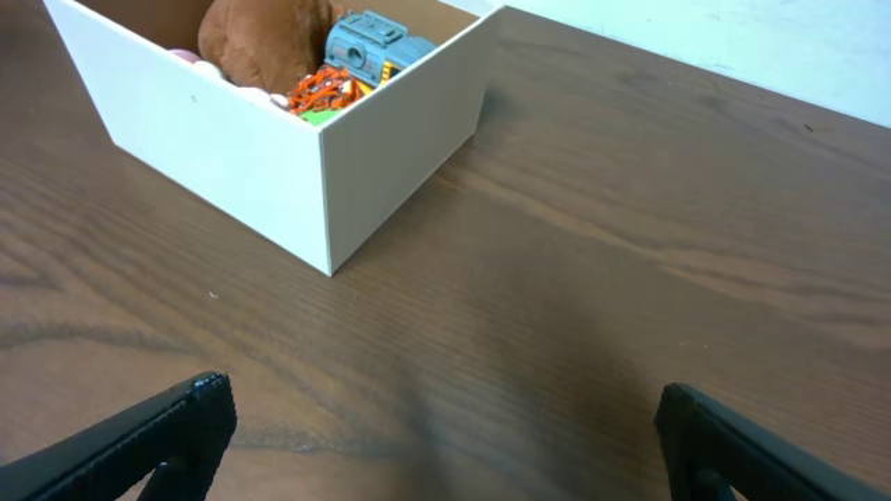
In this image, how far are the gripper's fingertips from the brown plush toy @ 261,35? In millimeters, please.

284mm.

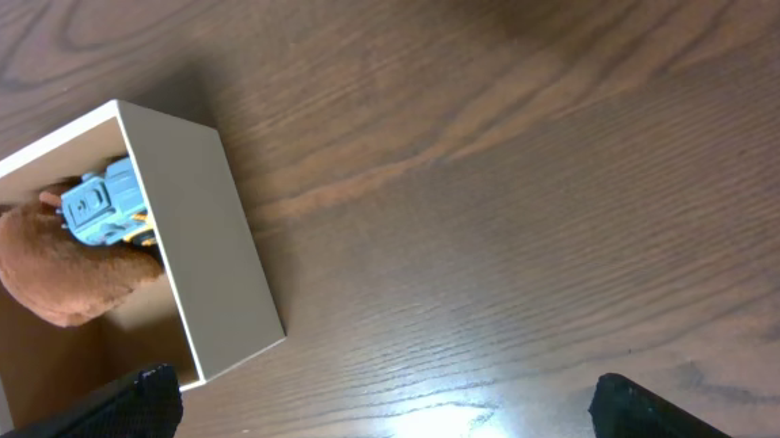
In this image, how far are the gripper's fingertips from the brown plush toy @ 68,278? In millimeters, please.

328mm.

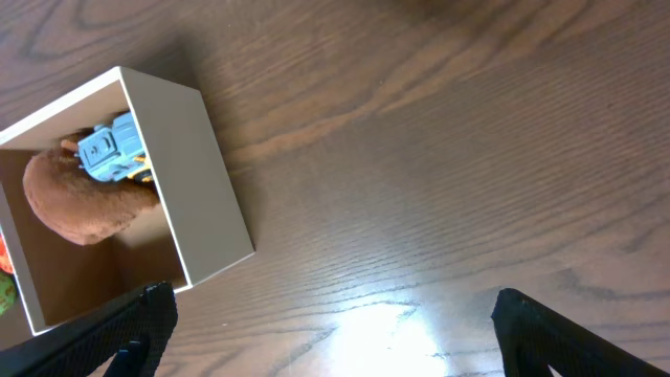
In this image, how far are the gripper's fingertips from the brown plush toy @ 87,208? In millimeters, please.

328mm.

